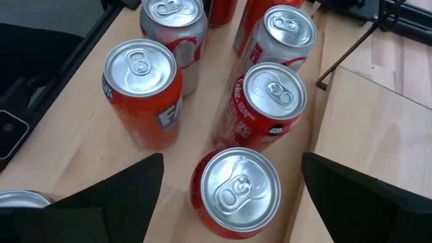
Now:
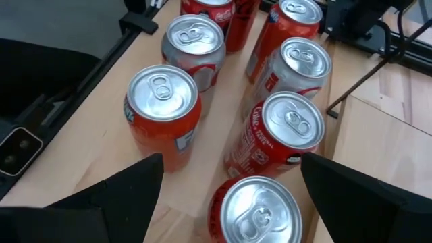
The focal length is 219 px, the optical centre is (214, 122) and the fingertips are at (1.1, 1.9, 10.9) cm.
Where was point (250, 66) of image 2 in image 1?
[237, 39]
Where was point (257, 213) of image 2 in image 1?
[236, 182]
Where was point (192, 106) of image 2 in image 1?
[170, 81]
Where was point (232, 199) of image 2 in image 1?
[212, 170]
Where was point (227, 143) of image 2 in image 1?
[216, 118]
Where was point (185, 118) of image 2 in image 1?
[164, 93]
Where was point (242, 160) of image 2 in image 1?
[228, 134]
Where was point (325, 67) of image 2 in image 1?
[310, 36]
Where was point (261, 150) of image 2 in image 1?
[243, 123]
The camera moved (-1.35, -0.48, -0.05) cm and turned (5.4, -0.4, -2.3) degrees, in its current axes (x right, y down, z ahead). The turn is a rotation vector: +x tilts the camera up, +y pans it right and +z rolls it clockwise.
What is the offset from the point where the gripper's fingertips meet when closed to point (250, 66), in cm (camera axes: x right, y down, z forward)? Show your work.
Match in image 1: (237, 39)
Lens distortion: small
With the camera's turn undone = (237, 39) rotated by (-5.4, 0.4, 2.3) degrees = (241, 63)
Disparity in x = 241 - 250 = -9 px, too small to triangulate
Depth ~ 33.9 cm
Right of the camera ~ 5.5 cm
Down from the camera ~ -8.8 cm
From the fingertips = (right, down, depth) - fingertips = (5.5, -8.8, 33.9) - (1.1, 1.9, 10.9) = (4.4, -10.7, 23.0) cm
Between the fingers? no
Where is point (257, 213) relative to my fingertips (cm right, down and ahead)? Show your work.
Match in image 1: (236, 182)
Lens distortion: small
With the camera's turn undone = (236, 182) rotated by (-5.4, 0.4, 2.3) degrees = (235, 206)
Disparity in x = 235 - 257 = -22 px
Pixels from centre = 235 - 214 = 21 px
Depth = (focal length * move right - pixels from centre * move ahead) / disparity = (219 * (-1.35) - 21 * (-0.05)) / (-22) = (-295.65 - (-1.05)) / (-22) = -294.6 / (-22) = 13.4 cm
Right of the camera = (x - centre x) * depth / focal length = (257 - 214) * 13.4 / 219 = 2.6 cm
Down from the camera = (y - centre y) * depth / focal length = (213 - 122) * 13.4 / 219 = 5.6 cm
From the fingertips = (right, down, depth) - fingertips = (2.6, 5.6, 13.4) - (1.1, 1.9, 10.9) = (1.5, 3.7, 2.5) cm
Between the fingers? no
